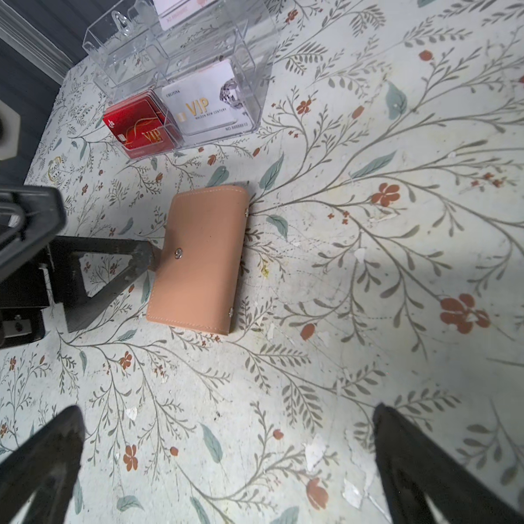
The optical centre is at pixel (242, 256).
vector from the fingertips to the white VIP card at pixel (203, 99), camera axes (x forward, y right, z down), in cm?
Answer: [17.9, -2.4, -18.6]
